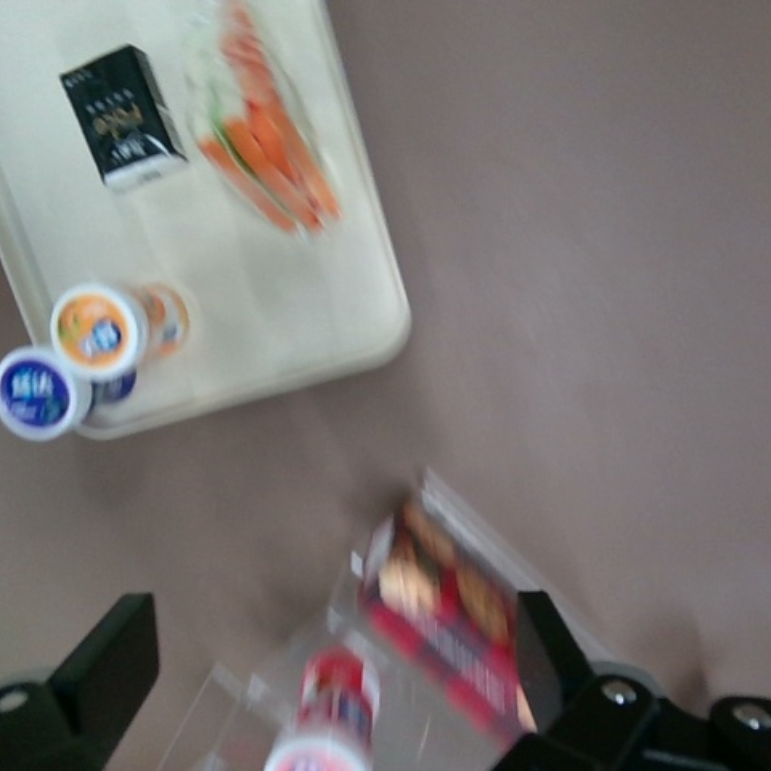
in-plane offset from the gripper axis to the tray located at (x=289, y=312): left: 2.2 inches / up: 2.7 inches
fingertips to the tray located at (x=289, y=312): 11.8 inches
